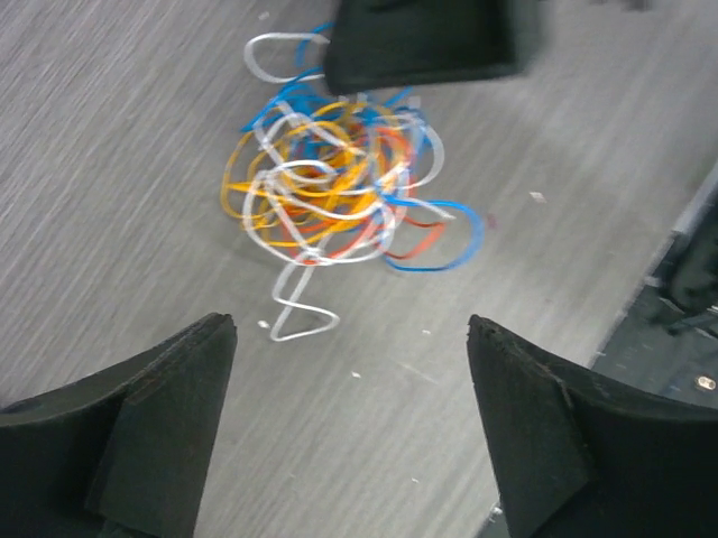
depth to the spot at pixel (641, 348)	0.293 meters
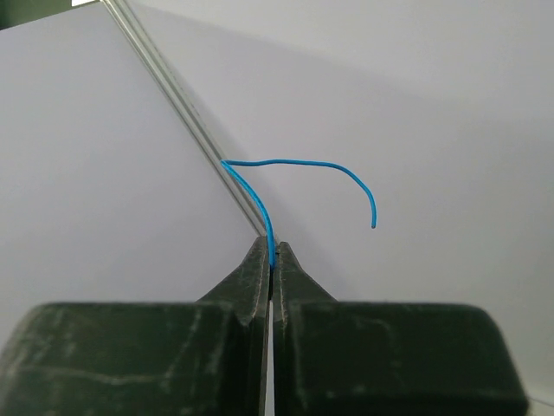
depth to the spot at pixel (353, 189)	0.533 meters
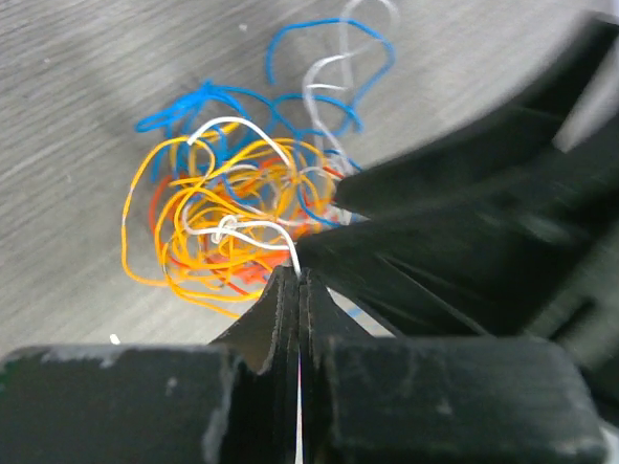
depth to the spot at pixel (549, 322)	0.107 meters
